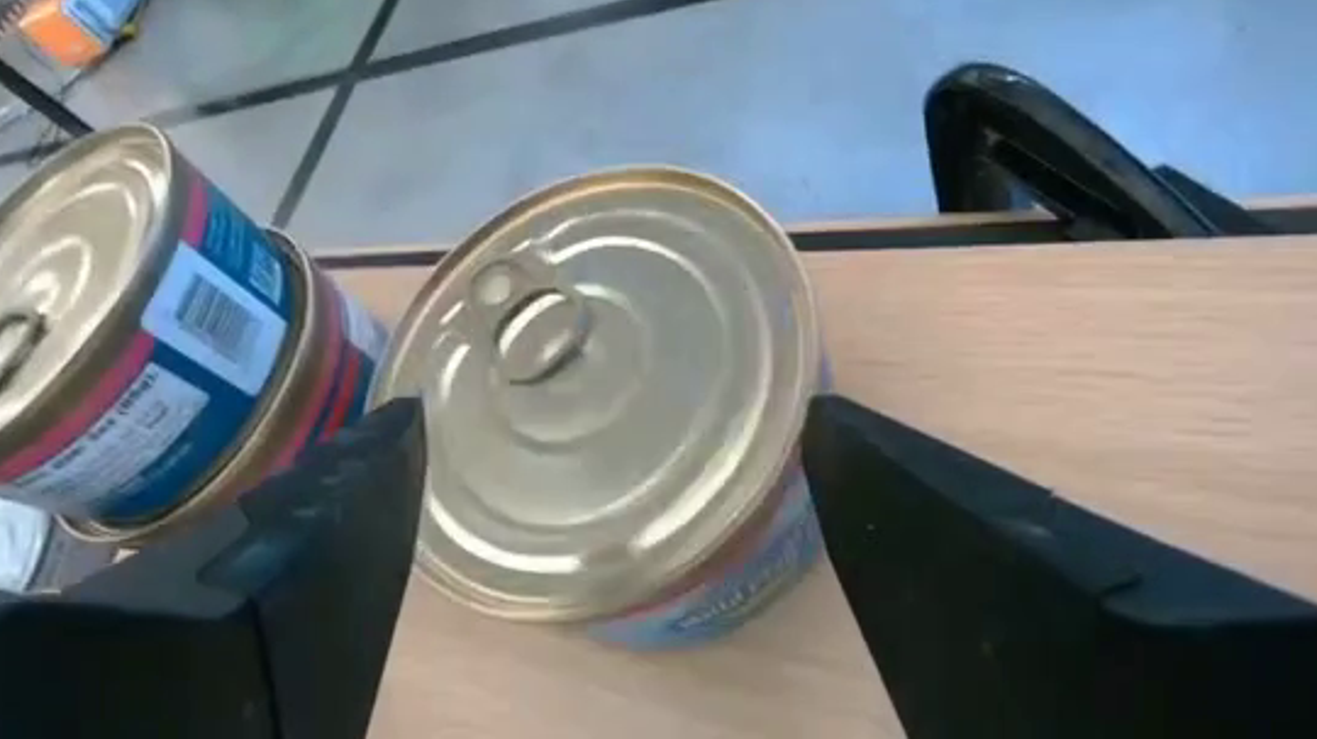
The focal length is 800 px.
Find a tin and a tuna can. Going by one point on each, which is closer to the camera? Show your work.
Tin: pixel (318, 396), depth ≈ 18.0 cm
Tuna can: pixel (606, 345), depth ≈ 14.4 cm
Compare the depths: 14.4 < 18.0
Closer to the camera: tuna can
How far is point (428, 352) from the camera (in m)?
0.16
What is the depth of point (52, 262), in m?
0.17
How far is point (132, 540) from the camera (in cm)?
17.1
